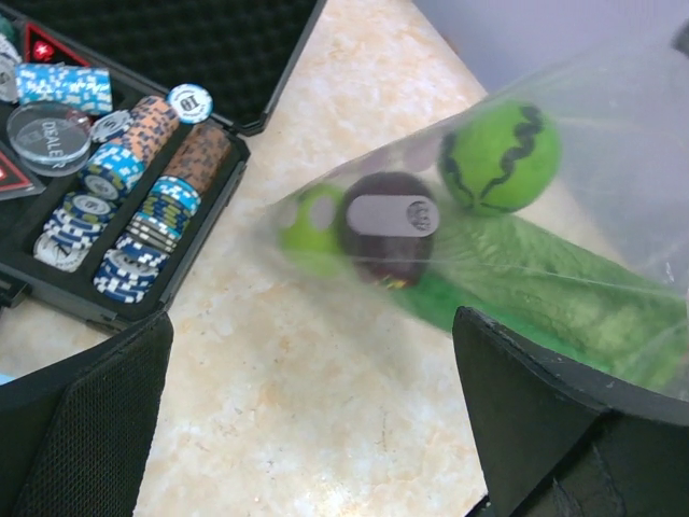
Prompt: Which is nearest the camera out of point (253,367) and point (598,416)?
Response: point (598,416)

Prompt: Which is nearest the camera out of point (652,416) and point (501,441)?
Response: point (652,416)

Prompt: Which is nearest the camera out of point (292,341) and point (61,131)?
Response: point (61,131)

Prompt: Estimate depth: point (134,457). (in cm)
Response: about 11.2 cm

